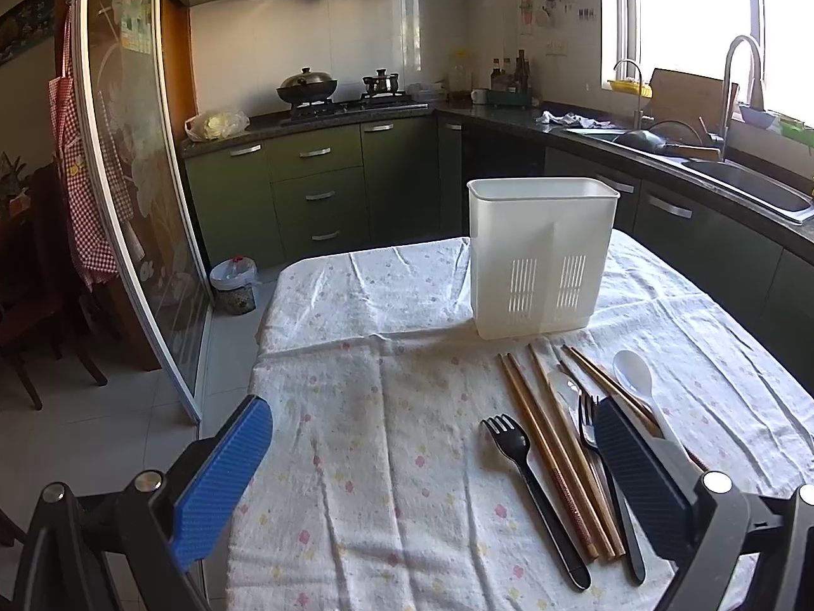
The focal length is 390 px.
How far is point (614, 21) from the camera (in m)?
1.311
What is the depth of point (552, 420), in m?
0.317
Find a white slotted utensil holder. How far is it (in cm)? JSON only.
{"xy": [541, 258], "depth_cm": 36.3}
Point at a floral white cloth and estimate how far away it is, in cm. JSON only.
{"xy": [385, 448], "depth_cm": 29.8}
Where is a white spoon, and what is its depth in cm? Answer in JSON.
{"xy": [636, 373], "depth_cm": 34.7}
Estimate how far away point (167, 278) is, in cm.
119.2
